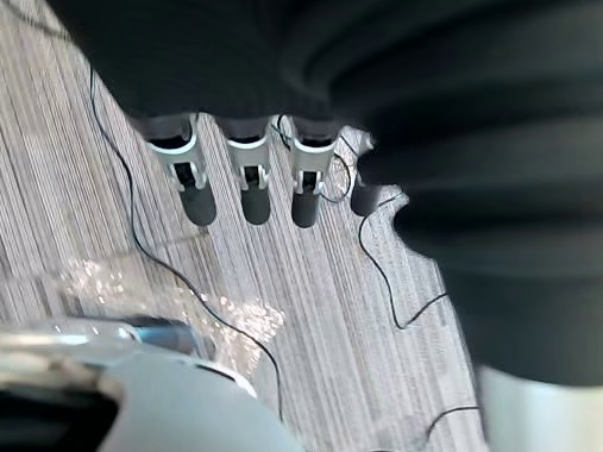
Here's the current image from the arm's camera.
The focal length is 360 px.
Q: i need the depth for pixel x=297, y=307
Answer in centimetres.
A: Roughly 64.6 centimetres from the viewpoint.
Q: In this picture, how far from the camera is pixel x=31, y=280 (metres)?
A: Close to 0.532 metres.
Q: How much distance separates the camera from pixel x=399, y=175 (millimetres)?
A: 64 millimetres from the camera.
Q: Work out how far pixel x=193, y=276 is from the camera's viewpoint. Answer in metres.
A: Around 0.600 metres.
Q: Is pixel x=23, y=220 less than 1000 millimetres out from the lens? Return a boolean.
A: true
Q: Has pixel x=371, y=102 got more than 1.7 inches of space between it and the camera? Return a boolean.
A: true
